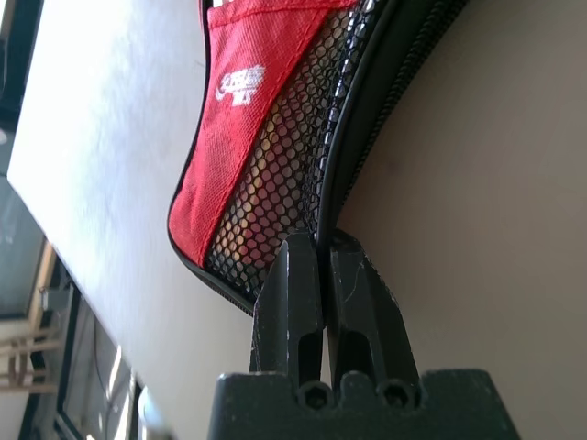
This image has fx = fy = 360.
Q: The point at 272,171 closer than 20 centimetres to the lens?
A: Yes.
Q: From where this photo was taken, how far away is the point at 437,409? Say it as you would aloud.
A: Six centimetres.
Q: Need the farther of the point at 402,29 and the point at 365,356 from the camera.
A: The point at 402,29.
